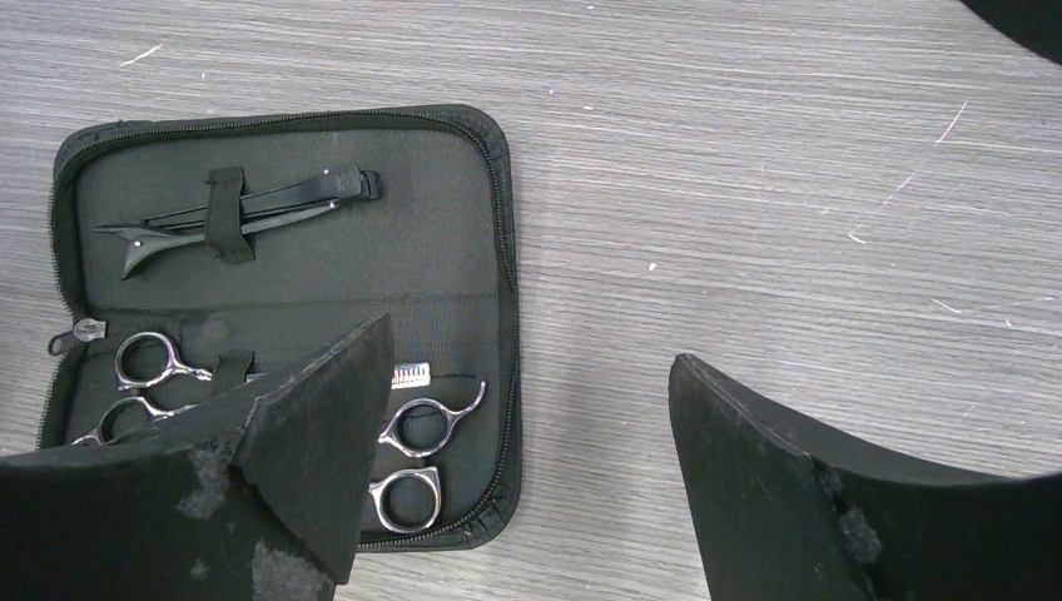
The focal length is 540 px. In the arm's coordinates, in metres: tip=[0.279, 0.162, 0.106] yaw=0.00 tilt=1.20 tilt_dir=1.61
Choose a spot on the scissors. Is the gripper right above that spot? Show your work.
Scissors: at (426, 475)
Going straight down, the gripper lands at: (546, 407)
Gap right in the picture ≈ -0.048 m
Gap up in the picture ≈ -0.029 m
Picture right, in the arm's axes = (cos(yaw), sin(yaw)) = (cos(0.00), sin(0.00)) = (1.000, 0.000)
Picture up, in the arm's axes = (-sin(yaw), cos(yaw)) = (0.000, 1.000)
Move = gap right × picture right + gap up × picture up = -0.048 × (1.000, 0.000) + (-0.029) × (0.000, 1.000) = (-0.048, -0.029) m
Goal = tip + move = (0.279, 0.162) + (-0.048, -0.029) = (0.231, 0.133) m
Distance to move = √((-0.048)² + (-0.029)²) = 0.056 m
Lined up (within 0.02 m)? 0.056 ≥ 0.02, so no
